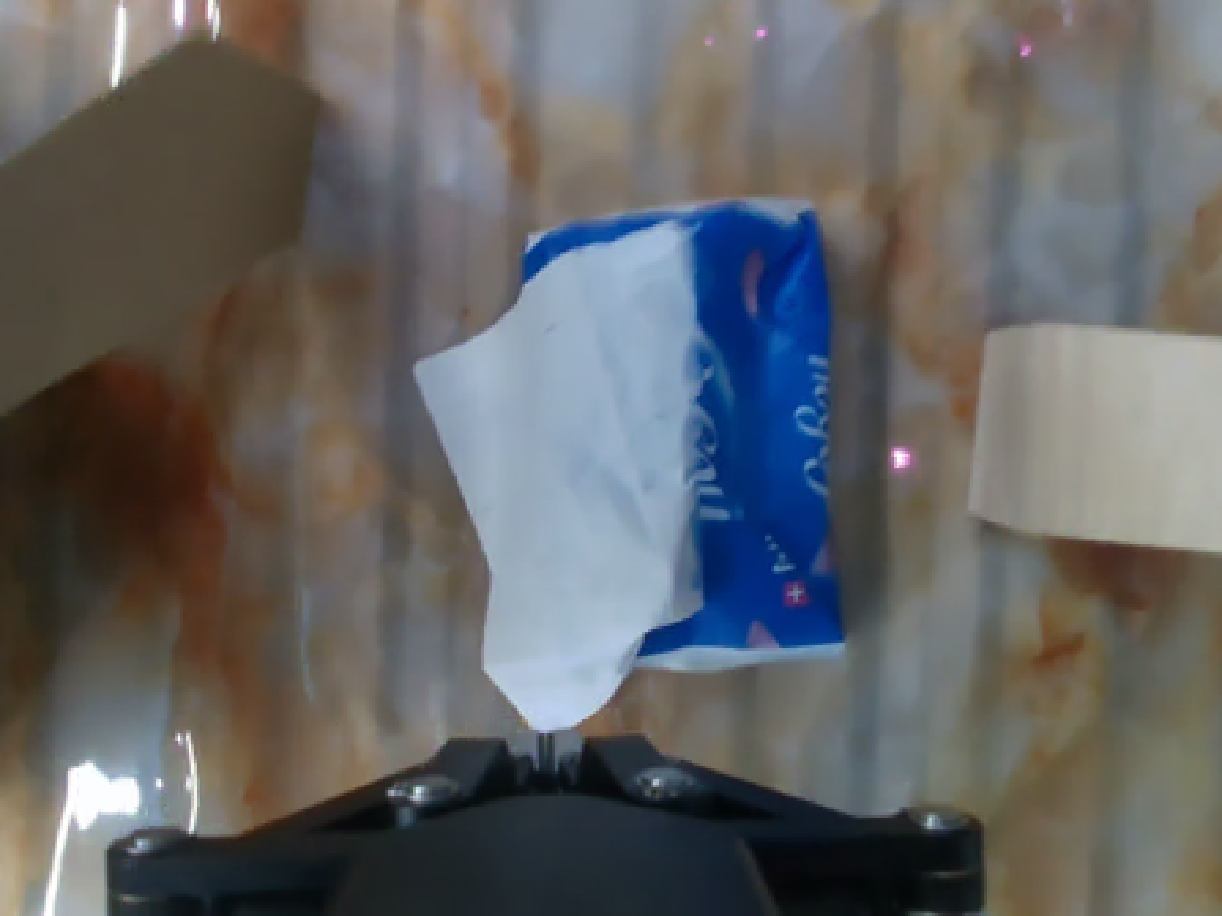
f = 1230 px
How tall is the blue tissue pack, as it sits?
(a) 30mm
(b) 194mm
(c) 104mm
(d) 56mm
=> (d)
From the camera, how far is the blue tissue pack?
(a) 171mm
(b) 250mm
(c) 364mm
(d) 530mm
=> (c)
